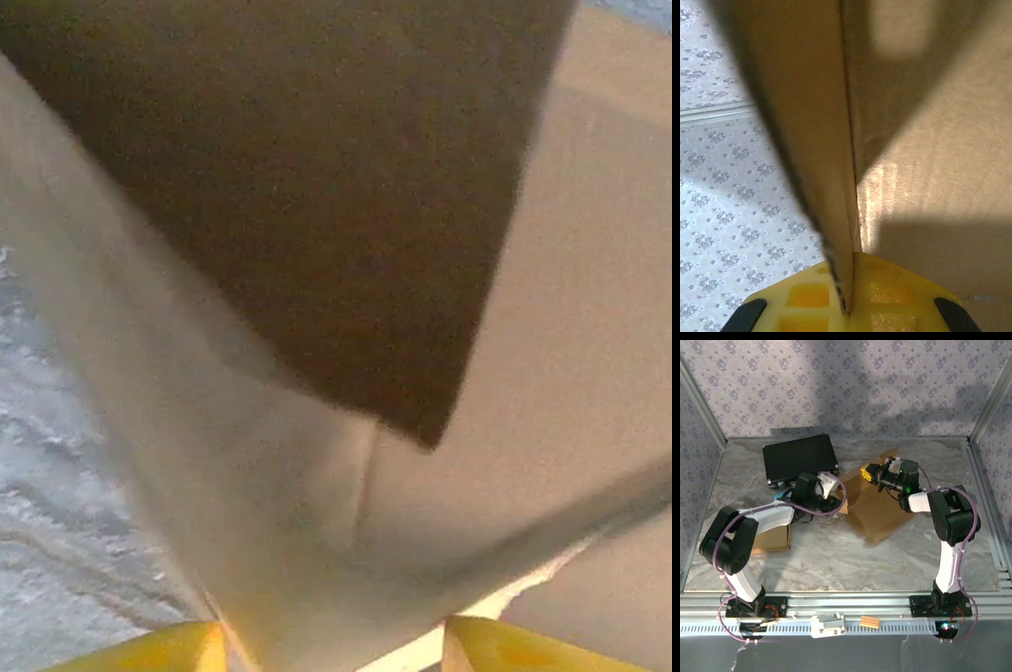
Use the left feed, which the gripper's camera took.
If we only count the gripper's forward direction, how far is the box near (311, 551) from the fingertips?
Approx. 7.1 centimeters.
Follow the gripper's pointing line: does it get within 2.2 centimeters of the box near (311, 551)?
No.
